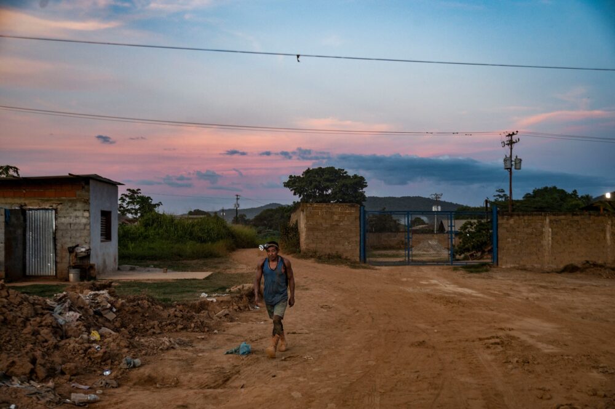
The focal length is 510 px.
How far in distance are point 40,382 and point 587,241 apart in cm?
2154

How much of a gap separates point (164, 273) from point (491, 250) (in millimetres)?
14849

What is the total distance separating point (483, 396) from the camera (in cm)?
549

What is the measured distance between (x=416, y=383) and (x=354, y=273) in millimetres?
13525

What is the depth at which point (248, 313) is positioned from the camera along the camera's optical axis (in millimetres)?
11070

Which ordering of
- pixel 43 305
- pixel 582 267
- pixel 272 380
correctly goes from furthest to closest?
pixel 582 267 > pixel 43 305 > pixel 272 380

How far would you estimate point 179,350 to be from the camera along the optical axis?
7.83 metres

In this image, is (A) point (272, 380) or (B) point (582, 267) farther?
(B) point (582, 267)

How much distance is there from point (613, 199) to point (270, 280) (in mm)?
23845

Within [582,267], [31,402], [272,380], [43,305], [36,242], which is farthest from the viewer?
[582,267]

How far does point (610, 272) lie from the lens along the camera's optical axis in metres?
20.1

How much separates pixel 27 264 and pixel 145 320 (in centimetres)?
1041

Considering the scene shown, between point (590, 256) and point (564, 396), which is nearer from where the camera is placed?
point (564, 396)

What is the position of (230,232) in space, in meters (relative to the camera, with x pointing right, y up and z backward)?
(-5.54, -1.99, -36.25)

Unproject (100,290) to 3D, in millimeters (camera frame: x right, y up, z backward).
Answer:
(-4247, -1767, -10367)

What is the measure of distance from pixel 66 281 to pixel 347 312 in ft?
34.8

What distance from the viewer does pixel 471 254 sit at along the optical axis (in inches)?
1010

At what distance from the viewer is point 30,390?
210 inches

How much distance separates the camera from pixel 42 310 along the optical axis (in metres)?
7.74

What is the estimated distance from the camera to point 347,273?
19.5 m

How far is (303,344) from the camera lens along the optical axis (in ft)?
27.1

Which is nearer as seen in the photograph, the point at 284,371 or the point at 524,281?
the point at 284,371

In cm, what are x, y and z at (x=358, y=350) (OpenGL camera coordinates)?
(79, -226, -779)
